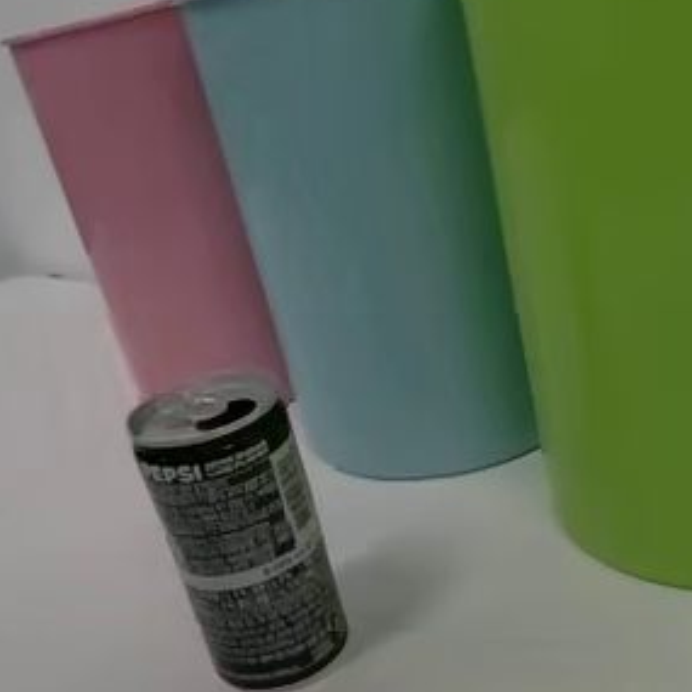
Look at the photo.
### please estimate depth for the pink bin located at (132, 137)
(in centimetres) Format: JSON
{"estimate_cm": 47.9}

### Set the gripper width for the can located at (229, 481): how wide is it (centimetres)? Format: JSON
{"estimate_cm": 4.8}

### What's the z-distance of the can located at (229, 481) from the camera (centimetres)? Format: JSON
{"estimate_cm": 30.0}

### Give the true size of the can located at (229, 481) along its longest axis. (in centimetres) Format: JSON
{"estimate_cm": 11.0}

